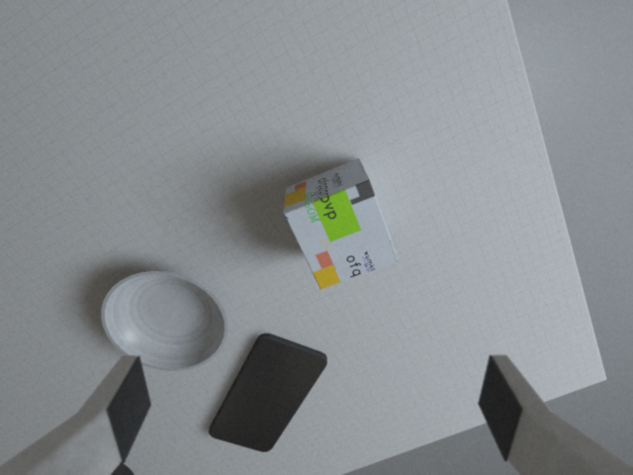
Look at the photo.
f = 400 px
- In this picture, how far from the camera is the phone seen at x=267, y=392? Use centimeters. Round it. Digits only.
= 42
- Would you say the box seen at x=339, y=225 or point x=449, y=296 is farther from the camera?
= point x=449, y=296
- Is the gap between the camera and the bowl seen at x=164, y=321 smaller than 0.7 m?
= Yes.
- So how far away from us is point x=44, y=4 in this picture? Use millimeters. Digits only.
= 268
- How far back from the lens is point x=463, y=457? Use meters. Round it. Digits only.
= 1.48
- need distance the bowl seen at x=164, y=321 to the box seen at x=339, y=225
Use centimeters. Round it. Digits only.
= 21
